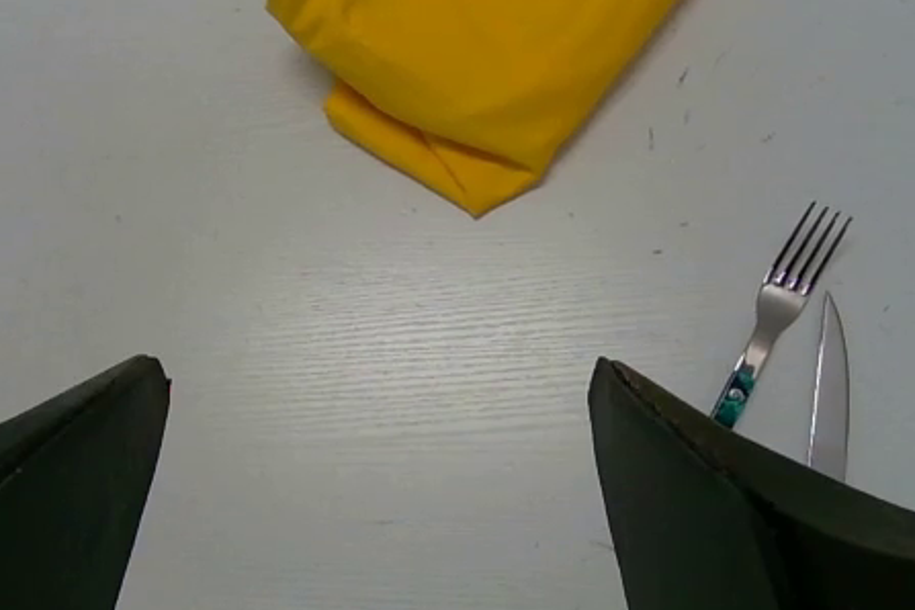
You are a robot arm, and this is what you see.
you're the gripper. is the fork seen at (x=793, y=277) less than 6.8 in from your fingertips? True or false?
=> false
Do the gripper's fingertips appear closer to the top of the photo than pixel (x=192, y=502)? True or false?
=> True.
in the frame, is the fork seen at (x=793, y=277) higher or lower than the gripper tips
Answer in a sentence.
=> In the frame, the fork seen at (x=793, y=277) appears higher than the gripper tips.
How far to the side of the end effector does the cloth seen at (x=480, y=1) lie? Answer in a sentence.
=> The TCP must translate sideways to align with the cloth seen at (x=480, y=1), by 1.7 in right.
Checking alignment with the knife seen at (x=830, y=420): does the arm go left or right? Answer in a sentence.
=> To grasp the knife seen at (x=830, y=420), the jaws have to slide right.
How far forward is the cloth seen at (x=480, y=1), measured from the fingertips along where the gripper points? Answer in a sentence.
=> Depth-wise, along the approach, the cloth seen at (x=480, y=1) lies in front of the fingers by 13.4 in.
